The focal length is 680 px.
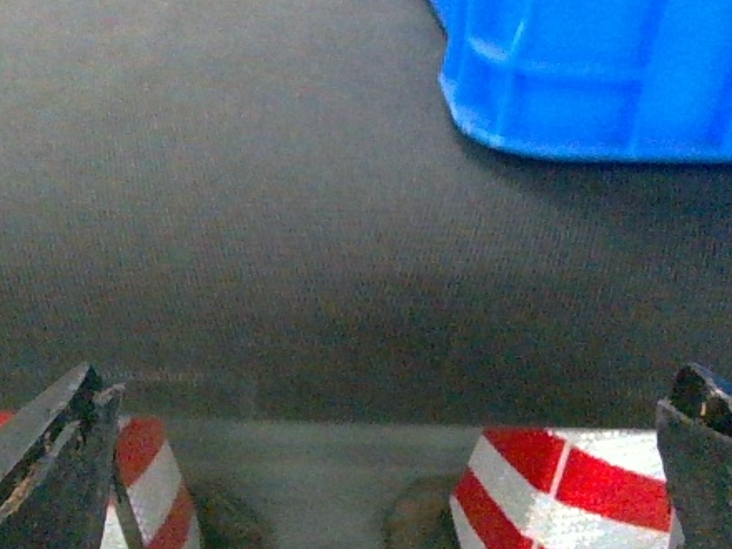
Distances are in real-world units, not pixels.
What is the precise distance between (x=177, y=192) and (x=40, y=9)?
11.06 inches

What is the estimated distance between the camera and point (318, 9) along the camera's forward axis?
417 millimetres

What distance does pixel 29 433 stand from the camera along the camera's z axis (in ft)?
0.260

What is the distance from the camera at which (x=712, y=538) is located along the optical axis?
92 millimetres

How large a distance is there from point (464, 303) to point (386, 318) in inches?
0.89

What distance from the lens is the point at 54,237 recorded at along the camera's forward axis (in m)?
0.201

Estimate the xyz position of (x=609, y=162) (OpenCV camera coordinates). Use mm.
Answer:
(81, -38, 229)

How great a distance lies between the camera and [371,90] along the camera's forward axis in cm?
29.0

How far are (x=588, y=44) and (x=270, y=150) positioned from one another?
0.111m

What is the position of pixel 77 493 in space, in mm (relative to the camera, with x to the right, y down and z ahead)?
(-36, 27, 84)

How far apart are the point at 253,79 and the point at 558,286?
0.179m

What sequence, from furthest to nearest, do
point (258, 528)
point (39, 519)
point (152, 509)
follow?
point (258, 528), point (152, 509), point (39, 519)

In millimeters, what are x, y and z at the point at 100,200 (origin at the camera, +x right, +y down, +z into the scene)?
(-86, -24, 214)

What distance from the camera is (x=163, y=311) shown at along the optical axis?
7.42 inches

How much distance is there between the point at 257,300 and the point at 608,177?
12.2cm

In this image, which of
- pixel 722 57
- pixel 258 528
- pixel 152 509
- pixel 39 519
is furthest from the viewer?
pixel 258 528

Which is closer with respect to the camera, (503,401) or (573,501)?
(503,401)

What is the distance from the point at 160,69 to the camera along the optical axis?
313mm

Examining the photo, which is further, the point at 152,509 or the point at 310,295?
the point at 152,509

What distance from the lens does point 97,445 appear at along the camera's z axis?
0.091 metres

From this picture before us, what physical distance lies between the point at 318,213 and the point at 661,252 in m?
0.102

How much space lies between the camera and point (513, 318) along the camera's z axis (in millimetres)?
191

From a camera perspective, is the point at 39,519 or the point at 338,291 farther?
the point at 338,291
